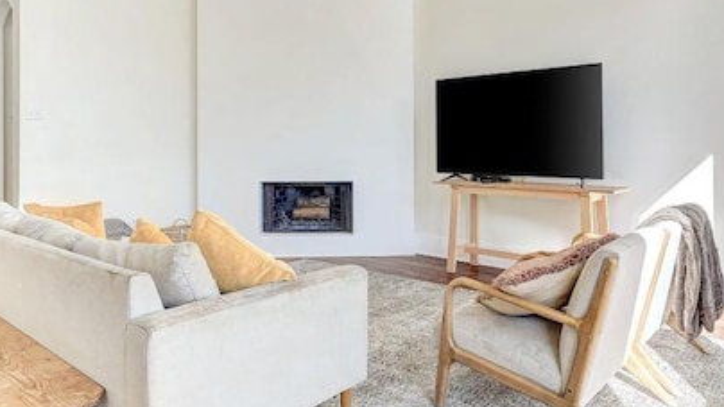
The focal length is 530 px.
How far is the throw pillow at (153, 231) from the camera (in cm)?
209.6
